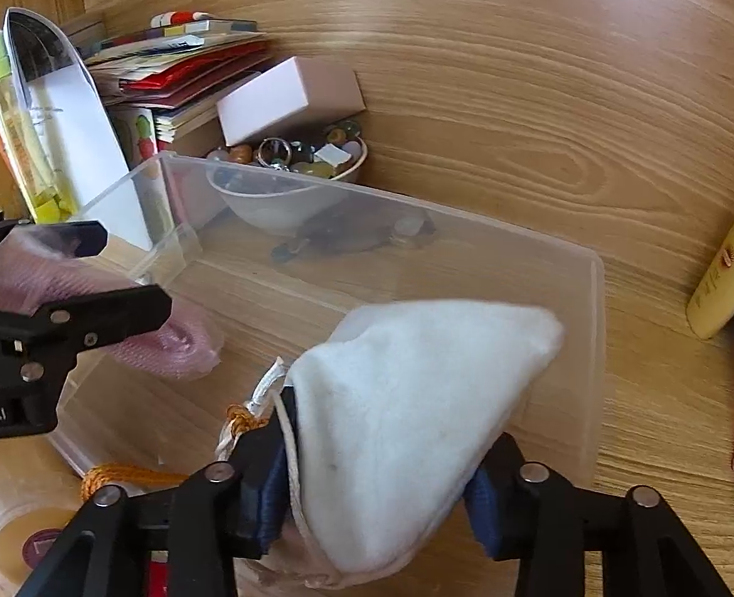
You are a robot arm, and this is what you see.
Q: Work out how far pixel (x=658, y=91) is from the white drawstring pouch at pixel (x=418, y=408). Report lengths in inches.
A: 9.2 inches.
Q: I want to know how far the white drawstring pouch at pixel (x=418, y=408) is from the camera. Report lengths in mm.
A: 95 millimeters.
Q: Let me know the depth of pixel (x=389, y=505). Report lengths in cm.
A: 8.2 centimeters.
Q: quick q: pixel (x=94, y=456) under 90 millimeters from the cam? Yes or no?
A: No.
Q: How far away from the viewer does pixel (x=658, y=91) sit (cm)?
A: 16.0 centimeters.
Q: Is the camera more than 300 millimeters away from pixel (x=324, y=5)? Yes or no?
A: No.
